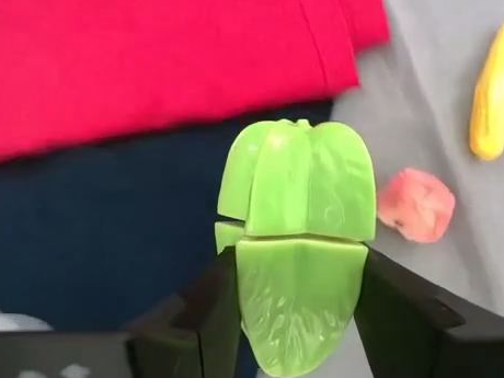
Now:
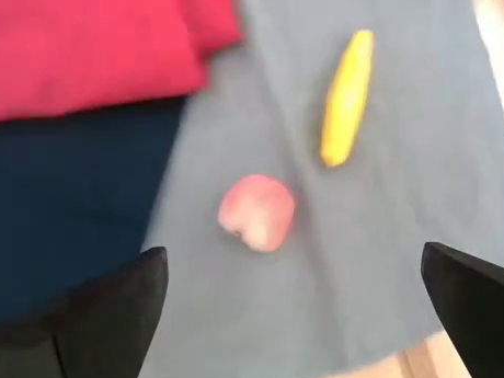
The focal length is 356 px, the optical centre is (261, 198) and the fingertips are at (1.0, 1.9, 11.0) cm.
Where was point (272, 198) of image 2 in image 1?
[431, 192]
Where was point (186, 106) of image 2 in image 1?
[336, 108]
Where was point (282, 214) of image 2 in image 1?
[442, 207]
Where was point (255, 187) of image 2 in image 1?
[414, 181]
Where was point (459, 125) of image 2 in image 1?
out of view
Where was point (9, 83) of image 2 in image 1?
[182, 91]
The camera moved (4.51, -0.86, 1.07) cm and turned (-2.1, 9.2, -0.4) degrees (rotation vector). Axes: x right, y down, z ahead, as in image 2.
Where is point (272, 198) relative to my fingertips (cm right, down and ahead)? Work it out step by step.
Same point in image 1: (431, 192)
Lens distortion: small
Without the rotation = (431, 192) rotated by (2.1, -9.2, 0.4) degrees = (366, 181)
Shift in x = 366 - 272 = 94 px
Pixels from centre = 366 - 261 = 105 px
Depth = (focal length * move right - pixels from centre * move ahead) / shift = (356 * 4.51 - 105 * 1.07) / 94 = (1605.56 - 112.35) / 94 = 1493.21 / 94 = 15.9 cm
Right of the camera = (x - centre x) * depth / focal length = (272 - 261) * 15.9 / 356 = 0.5 cm
Down from the camera = (y - centre y) * depth / focal length = (198 - 198) * 15.9 / 356 = 0.0 cm
From the fingertips = (right, down, depth) - fingertips = (0.5, 0.0, 15.9) - (1.0, 1.9, 11.0) = (-0.5, -1.9, 4.9) cm
Would the fingertips close on that exact spot? no
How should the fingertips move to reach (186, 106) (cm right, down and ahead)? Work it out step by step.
Same point in image 1: (336, 108)
Lens distortion: small
Without the rotation = (336, 108) rotated by (2.1, -9.2, 0.4) degrees = (279, 96)
Shift in x = 279 - 186 = 93 px
Pixels from centre = 279 - 261 = 18 px
Depth = (focal length * move right - pixels from centre * move ahead) / shift = (356 * 4.51 - 18 * 1.07) / 93 = (1605.56 - 19.26) / 93 = 1586.3 / 93 = 17.1 cm
Right of the camera = (x - centre x) * depth / focal length = (186 - 261) * 17.1 / 356 = -3.6 cm
Down from the camera = (y - centre y) * depth / focal length = (106 - 198) * 17.1 / 356 = -4.4 cm
From the fingertips = (right, down, depth) - fingertips = (-3.6, -4.4, 17.1) - (1.0, 1.9, 11.0) = (-4.6, -6.3, 6.1) cm
Would the fingertips close on that exact spot? no
